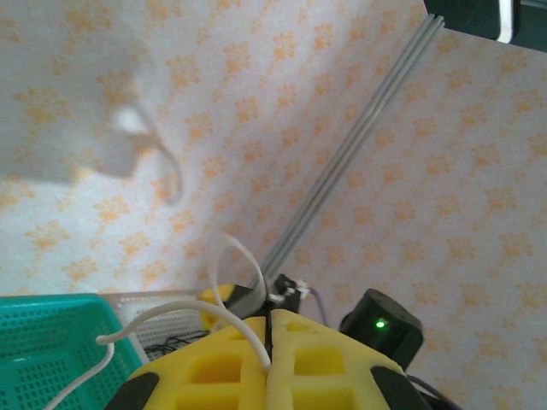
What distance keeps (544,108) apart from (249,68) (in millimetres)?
566

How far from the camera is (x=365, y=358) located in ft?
0.214

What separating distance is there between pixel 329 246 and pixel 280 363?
2.660ft

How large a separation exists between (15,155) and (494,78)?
0.857 m

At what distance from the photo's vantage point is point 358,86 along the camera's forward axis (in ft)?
2.499

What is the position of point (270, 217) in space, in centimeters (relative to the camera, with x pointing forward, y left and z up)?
(83.3, -0.3, -2.9)

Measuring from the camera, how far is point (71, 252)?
1.757ft

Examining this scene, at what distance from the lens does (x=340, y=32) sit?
636 millimetres

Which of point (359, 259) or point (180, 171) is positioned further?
point (359, 259)

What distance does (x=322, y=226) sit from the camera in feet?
2.877

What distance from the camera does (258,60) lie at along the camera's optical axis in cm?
55.7

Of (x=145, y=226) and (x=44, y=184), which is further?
(x=145, y=226)

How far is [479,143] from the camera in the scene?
27.40 inches

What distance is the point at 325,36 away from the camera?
61.8 centimetres

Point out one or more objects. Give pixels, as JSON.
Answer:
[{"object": "white cable", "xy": [180, 304]}]

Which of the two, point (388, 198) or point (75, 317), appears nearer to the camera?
point (75, 317)

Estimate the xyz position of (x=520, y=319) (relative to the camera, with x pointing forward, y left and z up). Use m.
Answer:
(0.615, -0.463, -0.211)

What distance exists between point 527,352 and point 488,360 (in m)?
0.065
